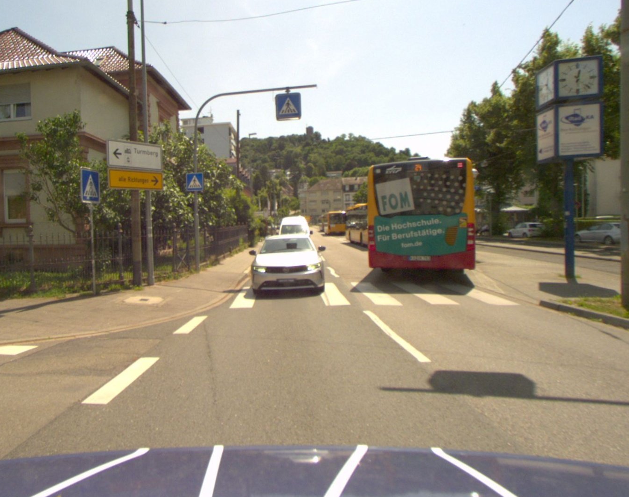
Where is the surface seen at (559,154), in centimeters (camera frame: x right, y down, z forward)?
(574, -233, 1196)

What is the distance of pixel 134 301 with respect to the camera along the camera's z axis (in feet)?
31.2

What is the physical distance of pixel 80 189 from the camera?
32.9 feet

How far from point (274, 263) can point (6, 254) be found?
10.6 m

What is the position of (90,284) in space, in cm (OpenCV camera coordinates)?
(-612, 100, 1055)

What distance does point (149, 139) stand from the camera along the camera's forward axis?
16585 mm

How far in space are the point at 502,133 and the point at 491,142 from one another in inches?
46.5

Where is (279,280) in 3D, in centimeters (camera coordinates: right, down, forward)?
(-94, 78, 1039)

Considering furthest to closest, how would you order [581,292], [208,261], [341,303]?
[208,261]
[581,292]
[341,303]

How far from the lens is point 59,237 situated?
13596 mm

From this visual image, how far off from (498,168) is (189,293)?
37666mm

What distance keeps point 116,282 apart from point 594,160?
40.5 ft

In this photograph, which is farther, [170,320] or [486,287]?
[486,287]

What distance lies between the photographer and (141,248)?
18.3 metres

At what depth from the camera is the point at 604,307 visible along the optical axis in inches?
344

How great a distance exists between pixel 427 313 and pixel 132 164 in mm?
7589

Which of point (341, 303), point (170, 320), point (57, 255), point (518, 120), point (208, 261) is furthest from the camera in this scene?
point (518, 120)

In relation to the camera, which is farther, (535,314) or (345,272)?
(345,272)

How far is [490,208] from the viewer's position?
4628cm

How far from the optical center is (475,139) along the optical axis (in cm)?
4495

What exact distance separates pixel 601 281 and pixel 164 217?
13.1 metres

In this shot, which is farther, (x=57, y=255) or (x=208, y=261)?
(x=208, y=261)

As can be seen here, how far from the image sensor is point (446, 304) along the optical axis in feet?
32.0
